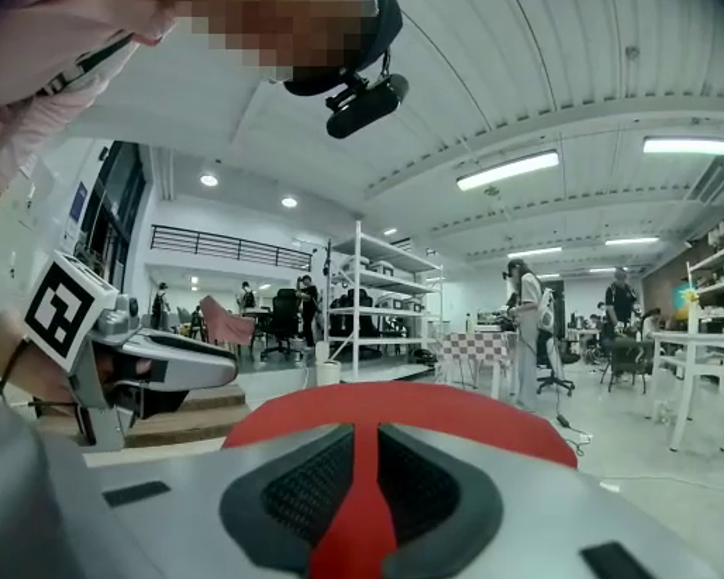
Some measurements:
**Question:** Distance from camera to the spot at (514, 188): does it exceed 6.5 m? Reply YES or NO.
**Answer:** NO.

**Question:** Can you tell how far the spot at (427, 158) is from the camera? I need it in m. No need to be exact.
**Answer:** 2.5 m.

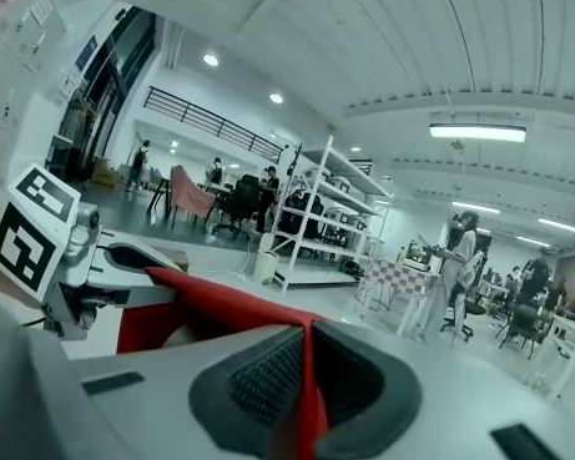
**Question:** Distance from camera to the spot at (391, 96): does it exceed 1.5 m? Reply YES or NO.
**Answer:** YES.

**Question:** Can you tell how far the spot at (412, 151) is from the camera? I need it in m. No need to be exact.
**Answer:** 3.2 m.

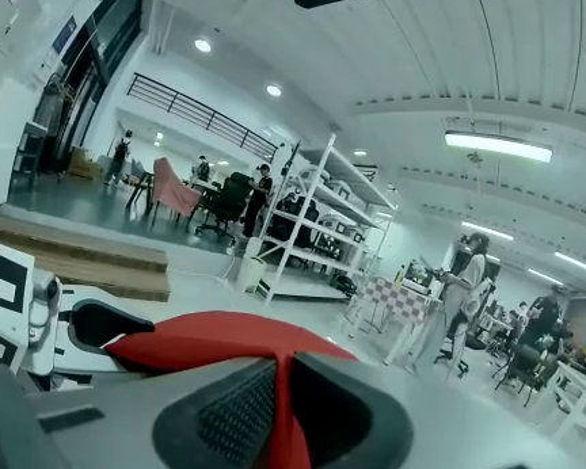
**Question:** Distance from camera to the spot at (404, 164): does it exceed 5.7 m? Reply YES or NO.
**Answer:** NO.

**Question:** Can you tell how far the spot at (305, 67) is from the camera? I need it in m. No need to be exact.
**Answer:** 2.2 m.

